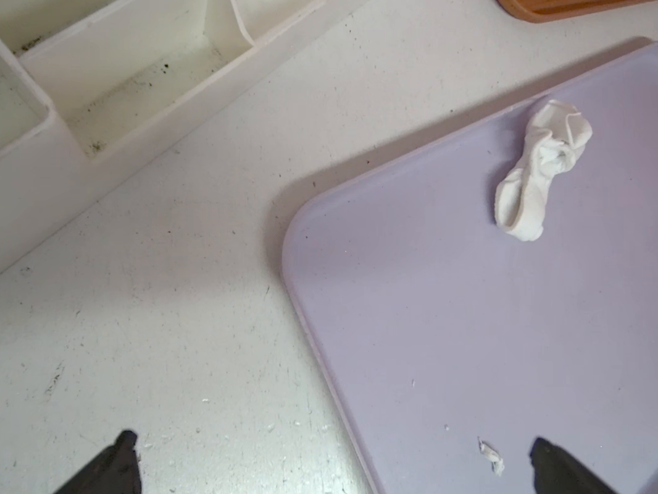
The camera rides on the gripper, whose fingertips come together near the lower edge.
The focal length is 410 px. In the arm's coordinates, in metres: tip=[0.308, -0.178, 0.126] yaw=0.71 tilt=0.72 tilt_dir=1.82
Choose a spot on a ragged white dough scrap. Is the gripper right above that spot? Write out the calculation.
Ragged white dough scrap: pixel (559, 128)
Spot straight below the gripper: (242, 387)
Error right in the image ≈ 0.195 m
Error up in the image ≈ 0.141 m
Image right, in the arm's axes = (cos(yaw), sin(yaw)) = (cos(0.71), sin(0.71)) = (0.758, 0.652)
Image up, in the arm's axes = (-sin(yaw), cos(yaw)) = (-0.652, 0.758)
Move = error right × image right + error up × image up = 0.195 × (0.758, 0.652) + 0.141 × (-0.652, 0.758) = (0.056, 0.234) m
Goal = tip + move = (0.308, -0.178) + (0.056, 0.234) = (0.364, 0.056) m
Length of the move = √(0.056² + 0.234²) = 0.241 m
Lined up (within 0.02 m)? 0.241 ≥ 0.02, so no
